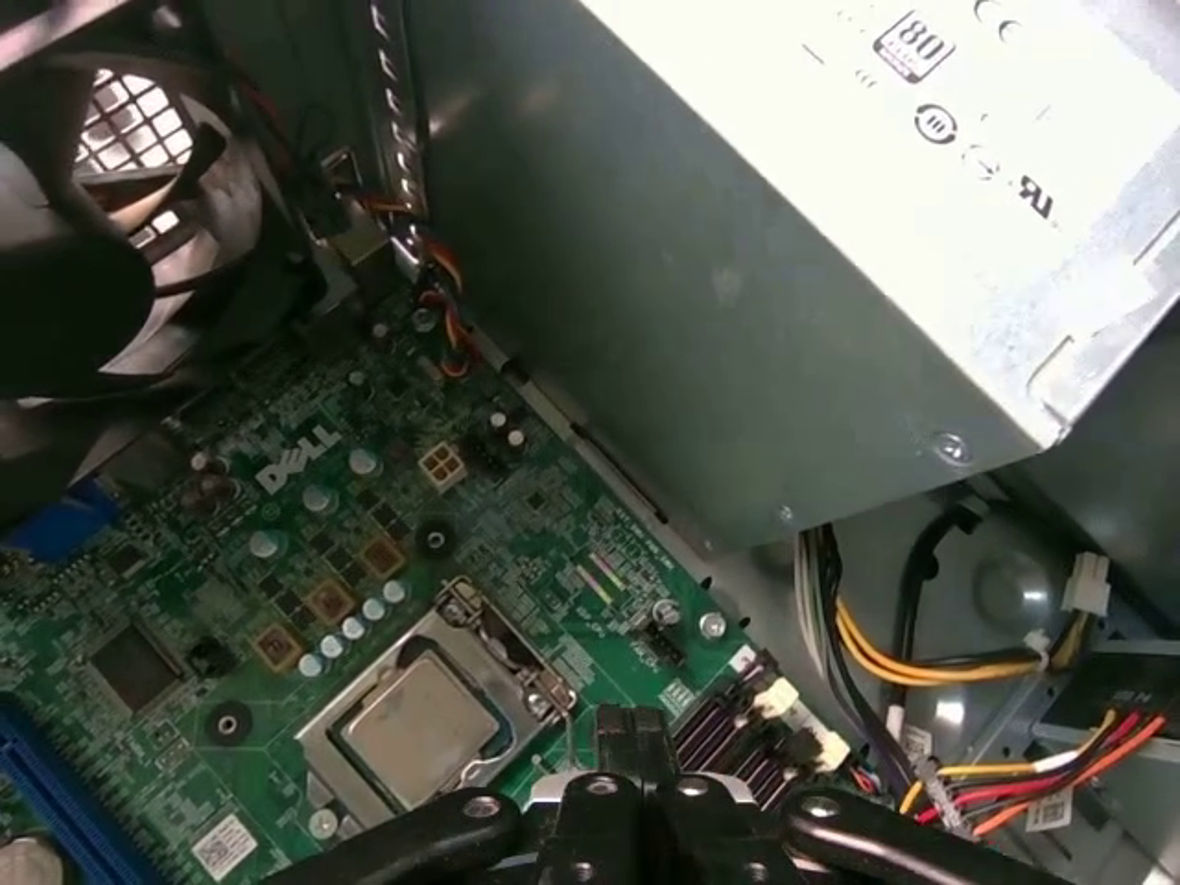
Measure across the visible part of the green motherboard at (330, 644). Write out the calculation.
Real size ≈ 15.8 cm
Endpoints: (121, 819), (568, 448)
Size in pixels = √((568 − 121)² + (819 − 448)²) = 581 px
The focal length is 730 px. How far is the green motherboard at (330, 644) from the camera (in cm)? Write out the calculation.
Distance = focal length × real size / size in pixels = 730 × 15.8 / 581 = 19.9 cm
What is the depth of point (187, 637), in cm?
20.3
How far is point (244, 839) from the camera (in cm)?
19.3
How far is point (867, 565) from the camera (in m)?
0.247
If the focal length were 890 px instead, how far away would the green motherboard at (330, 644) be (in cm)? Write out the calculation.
Distance = focal length × real size / size in pixels = 890 × 15.8 / 581 = 24.2 cm
